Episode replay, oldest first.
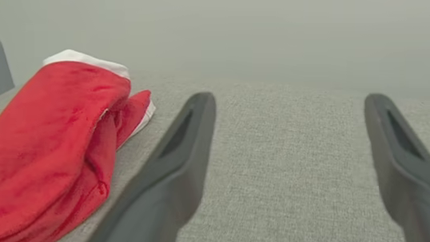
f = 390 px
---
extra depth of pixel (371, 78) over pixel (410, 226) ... 0.605 m.
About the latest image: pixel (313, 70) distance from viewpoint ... 0.703 m.
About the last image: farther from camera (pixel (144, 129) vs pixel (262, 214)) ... Pixel (144, 129).
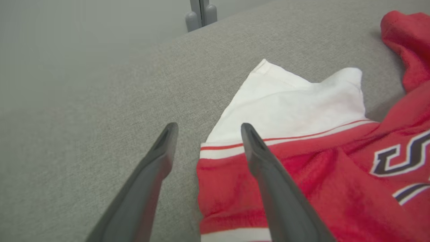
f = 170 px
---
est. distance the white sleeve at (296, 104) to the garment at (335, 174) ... 0.063 m.
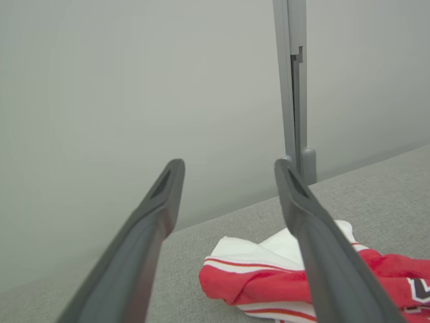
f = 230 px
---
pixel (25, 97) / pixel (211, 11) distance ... 0.375 m.
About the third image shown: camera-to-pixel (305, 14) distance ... 0.418 m.
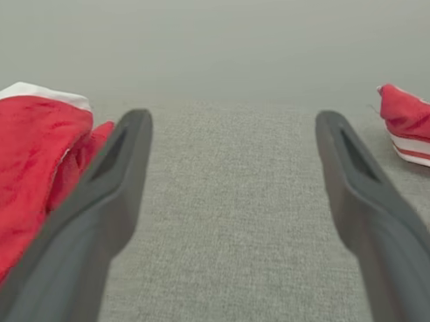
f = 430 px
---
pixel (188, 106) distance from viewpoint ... 0.417 m.
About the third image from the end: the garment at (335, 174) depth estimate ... 0.113 m.
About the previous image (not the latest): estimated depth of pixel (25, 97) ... 0.444 m.
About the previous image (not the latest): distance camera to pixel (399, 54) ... 0.472 m.
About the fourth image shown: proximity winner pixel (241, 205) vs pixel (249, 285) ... Pixel (249, 285).
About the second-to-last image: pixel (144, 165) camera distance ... 0.545 m.
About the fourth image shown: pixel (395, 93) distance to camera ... 0.280 m.
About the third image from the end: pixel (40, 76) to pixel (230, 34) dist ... 0.532 m.
